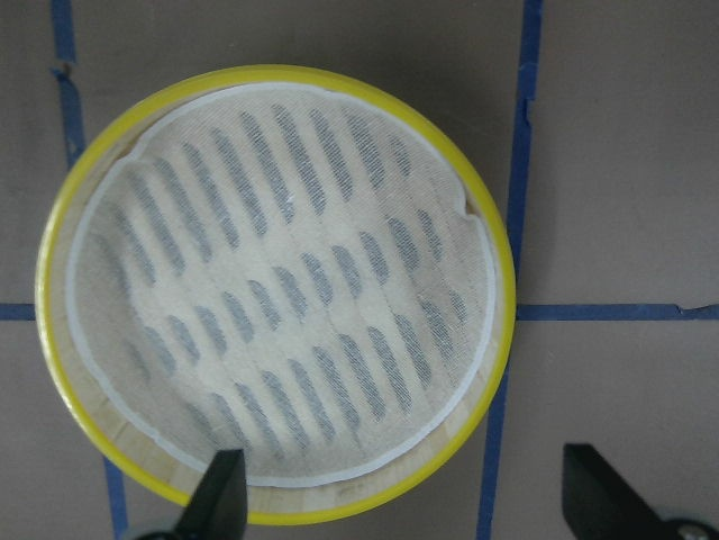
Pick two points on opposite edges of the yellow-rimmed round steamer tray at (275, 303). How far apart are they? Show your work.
Physical size ≈ 22.5 cm
Opposite edges: (36, 295), (515, 295)
Size in pixels = 515 − 36 = 479 px
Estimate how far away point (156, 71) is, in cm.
27.0
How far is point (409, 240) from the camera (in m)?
0.271
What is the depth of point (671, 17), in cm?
26.9
